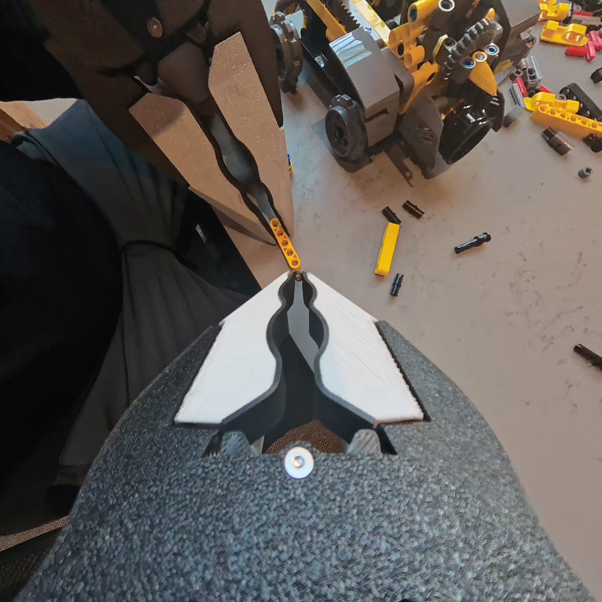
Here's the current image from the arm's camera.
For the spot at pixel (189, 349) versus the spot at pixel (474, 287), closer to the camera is the spot at pixel (189, 349).
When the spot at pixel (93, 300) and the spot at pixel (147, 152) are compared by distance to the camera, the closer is the spot at pixel (147, 152).
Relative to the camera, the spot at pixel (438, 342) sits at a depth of 6.8 inches.
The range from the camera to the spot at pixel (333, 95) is 7.8 inches.
